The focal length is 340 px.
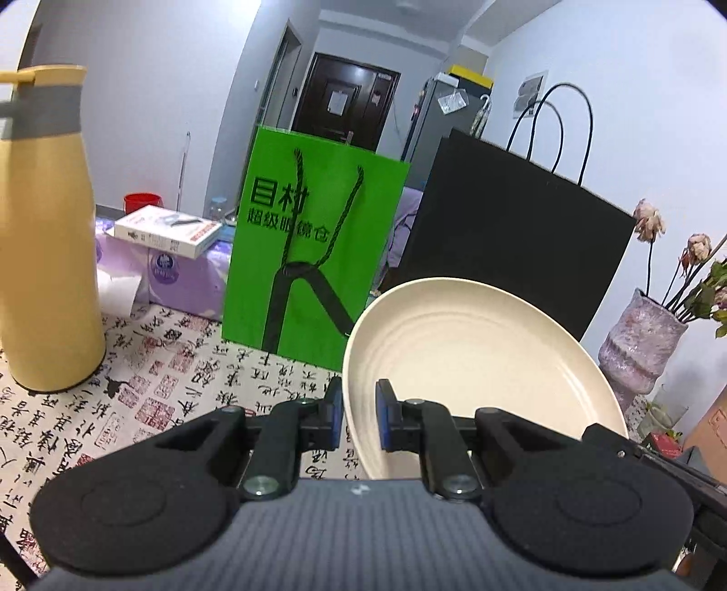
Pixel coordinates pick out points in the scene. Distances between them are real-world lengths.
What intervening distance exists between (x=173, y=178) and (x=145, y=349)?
262.1 cm

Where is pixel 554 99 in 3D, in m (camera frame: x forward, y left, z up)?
(1.500, -1.133, 1.197)

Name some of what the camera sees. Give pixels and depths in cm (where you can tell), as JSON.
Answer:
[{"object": "cream plate", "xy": [472, 364], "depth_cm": 22.1}, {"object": "yellow flask", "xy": [45, 255]}, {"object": "vase", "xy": [636, 346], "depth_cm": 43.9}, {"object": "cloth", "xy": [149, 400], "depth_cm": 30.6}, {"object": "black bag", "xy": [513, 246], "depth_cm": 37.0}, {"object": "green bag", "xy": [313, 255], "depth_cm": 39.5}]

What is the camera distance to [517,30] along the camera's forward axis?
207.5 cm

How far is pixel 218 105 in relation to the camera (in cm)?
214.9

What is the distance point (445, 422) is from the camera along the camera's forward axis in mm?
91

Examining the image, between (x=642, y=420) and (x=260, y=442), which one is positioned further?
(x=642, y=420)

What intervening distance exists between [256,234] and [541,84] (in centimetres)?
224.2

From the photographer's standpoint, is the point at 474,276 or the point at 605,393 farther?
the point at 474,276

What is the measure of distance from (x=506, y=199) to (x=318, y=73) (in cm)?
483.6

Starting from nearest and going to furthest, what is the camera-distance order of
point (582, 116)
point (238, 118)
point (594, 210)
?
point (594, 210)
point (582, 116)
point (238, 118)

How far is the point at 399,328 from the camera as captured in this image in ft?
0.717

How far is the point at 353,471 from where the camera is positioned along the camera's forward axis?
320mm

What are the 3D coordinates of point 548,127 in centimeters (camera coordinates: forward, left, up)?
(156.0, -107.9, 101.8)

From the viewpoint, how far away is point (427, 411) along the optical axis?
0.328ft

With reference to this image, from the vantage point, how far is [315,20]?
10.741 ft

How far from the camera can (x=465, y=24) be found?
268.1 cm

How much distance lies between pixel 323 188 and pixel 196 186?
2575 mm
